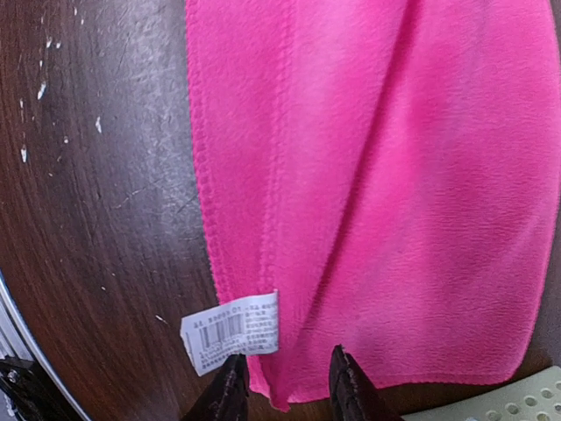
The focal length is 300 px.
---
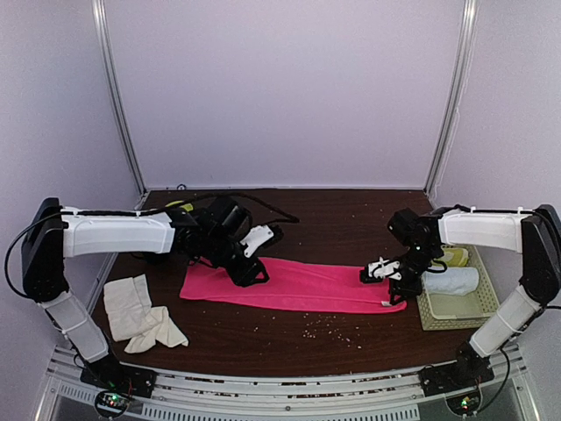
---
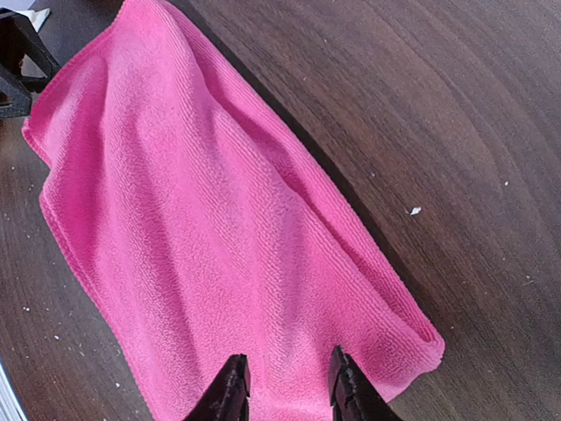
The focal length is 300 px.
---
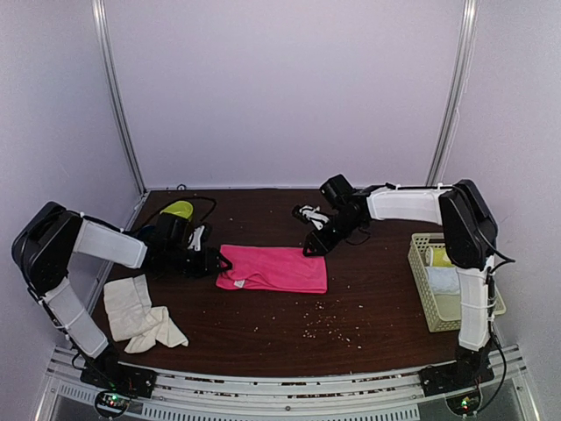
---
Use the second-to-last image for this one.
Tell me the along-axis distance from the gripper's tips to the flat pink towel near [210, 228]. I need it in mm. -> 56 mm along the approach axis.
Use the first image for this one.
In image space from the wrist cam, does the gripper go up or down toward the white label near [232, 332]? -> I'd say up.
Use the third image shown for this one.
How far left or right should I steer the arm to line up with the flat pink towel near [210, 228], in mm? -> Maybe 36 mm to the left.
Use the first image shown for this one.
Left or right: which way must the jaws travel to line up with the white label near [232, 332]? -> Left for the white label near [232, 332].
